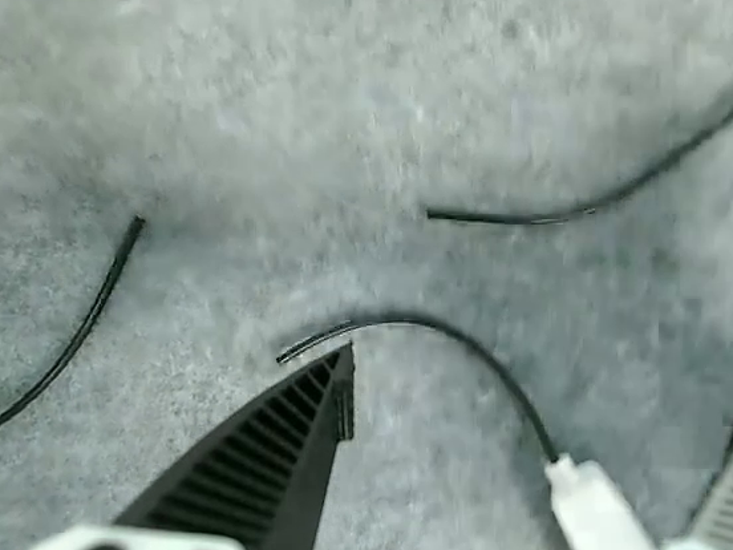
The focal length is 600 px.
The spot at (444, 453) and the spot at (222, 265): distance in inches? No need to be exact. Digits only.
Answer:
4
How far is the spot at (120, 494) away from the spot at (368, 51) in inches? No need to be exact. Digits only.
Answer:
8
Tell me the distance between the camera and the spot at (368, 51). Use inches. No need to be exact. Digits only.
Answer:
9
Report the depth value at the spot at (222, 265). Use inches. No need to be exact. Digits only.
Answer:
9
